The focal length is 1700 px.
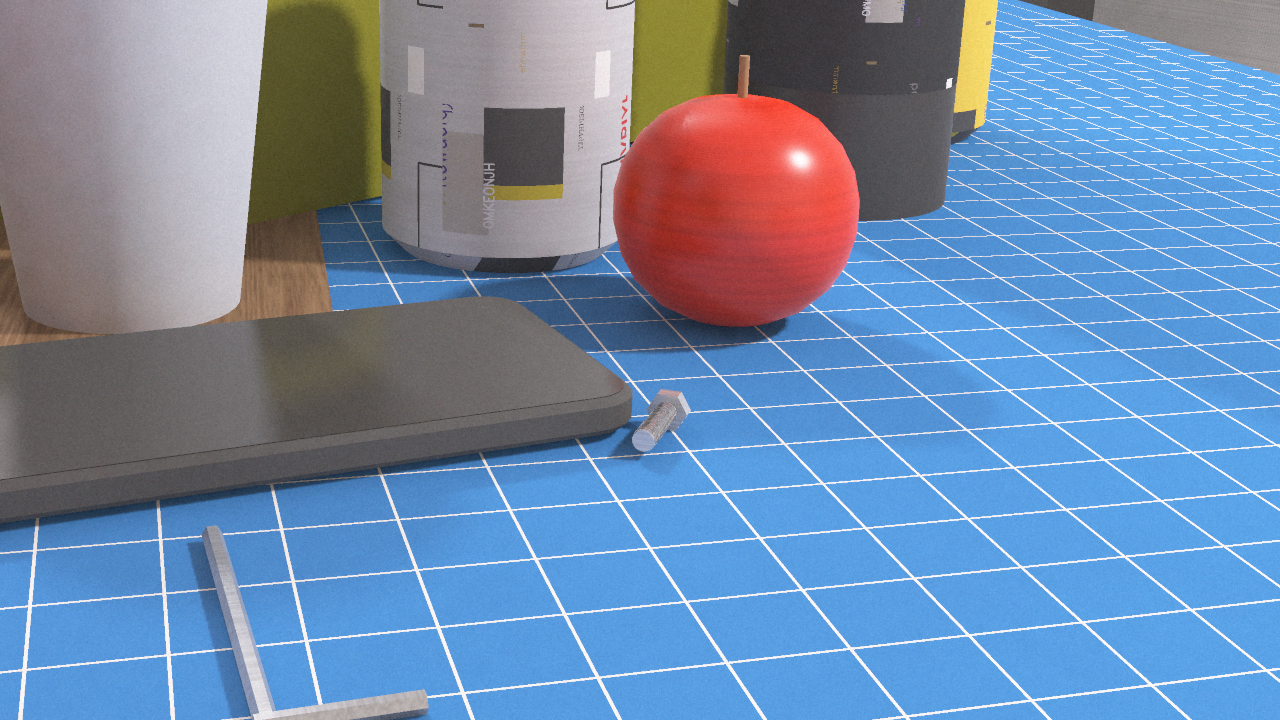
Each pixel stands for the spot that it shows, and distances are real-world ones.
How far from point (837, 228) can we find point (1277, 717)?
0.18 m

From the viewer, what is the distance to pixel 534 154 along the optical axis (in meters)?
0.45

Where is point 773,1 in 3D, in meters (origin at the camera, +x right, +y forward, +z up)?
(0.041, 0.524, 0.110)

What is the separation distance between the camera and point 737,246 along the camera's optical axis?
40.0cm

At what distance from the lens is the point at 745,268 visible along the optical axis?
40.2 centimetres

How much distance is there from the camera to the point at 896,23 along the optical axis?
0.52m

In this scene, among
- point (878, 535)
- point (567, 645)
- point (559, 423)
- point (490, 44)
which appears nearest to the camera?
point (567, 645)

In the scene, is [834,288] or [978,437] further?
[834,288]

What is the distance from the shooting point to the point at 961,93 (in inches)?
25.24

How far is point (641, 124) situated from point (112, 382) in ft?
1.03

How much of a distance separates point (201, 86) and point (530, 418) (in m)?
0.12

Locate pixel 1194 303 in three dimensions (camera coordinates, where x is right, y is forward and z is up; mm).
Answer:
(152, 466, 15)

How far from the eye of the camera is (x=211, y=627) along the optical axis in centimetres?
27.4

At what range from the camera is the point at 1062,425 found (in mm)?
374

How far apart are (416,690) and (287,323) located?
0.16 meters

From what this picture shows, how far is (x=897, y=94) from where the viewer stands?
0.53 m

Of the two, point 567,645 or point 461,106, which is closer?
point 567,645

